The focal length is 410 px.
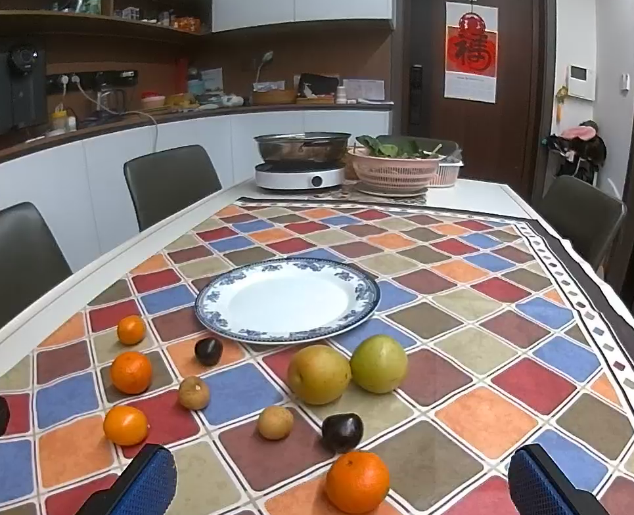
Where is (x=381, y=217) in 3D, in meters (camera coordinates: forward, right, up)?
(0.829, 0.131, 0.083)

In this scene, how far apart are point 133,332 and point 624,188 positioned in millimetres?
2170

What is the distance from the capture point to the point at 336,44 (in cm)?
221.4

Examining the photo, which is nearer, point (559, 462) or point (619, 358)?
point (559, 462)

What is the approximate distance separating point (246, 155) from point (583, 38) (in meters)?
2.188

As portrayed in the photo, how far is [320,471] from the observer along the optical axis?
25.1 cm

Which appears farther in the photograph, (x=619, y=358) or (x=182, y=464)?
(x=619, y=358)

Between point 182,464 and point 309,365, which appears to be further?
point 309,365

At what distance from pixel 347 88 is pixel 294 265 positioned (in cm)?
200.5

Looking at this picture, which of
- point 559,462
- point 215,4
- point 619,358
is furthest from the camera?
point 215,4

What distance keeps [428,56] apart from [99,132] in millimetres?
1970

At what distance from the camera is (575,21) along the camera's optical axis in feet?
5.931

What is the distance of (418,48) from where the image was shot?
2.298 metres

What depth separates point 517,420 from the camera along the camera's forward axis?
0.285 m

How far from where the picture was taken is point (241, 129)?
2238 mm

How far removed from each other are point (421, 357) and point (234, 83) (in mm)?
2470

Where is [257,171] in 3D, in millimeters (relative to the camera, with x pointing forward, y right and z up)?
(1078, -162, 236)

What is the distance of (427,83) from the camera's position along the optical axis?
7.749 feet

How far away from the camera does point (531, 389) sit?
32.1 centimetres

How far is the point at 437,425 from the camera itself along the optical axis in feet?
0.944

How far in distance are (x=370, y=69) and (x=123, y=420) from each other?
2370 mm

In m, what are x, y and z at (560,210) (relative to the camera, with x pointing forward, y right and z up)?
(0.891, 0.605, 0.141)

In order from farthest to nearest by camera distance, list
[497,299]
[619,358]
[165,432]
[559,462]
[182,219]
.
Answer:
[182,219], [497,299], [619,358], [165,432], [559,462]
